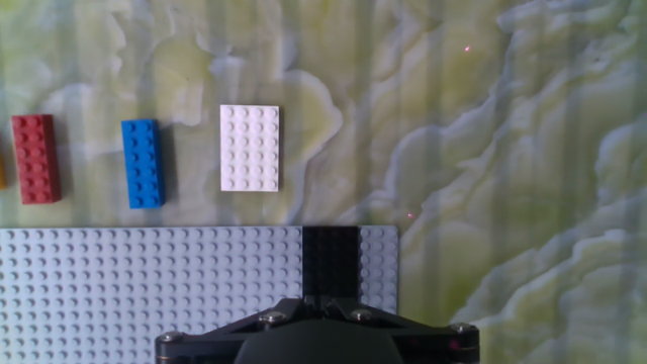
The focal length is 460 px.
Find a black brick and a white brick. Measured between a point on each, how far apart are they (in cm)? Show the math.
Black brick: at (331, 260), depth: about 26.3 cm
White brick: at (249, 149), depth: about 25.4 cm
Difference across the image: about 7.8 cm
Depth difference = 26.3 - 25.4 = 0.9 cm
Straight-line distance = sqrt(difference across the image^2 + depth difference^2) = sqrt(7.8^2 + 0.9^2) = 7.9 cm
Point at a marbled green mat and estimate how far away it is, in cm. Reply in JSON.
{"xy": [485, 120], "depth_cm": 26.0}
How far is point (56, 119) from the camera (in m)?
0.250
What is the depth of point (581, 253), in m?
0.273
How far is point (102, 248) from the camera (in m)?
0.259
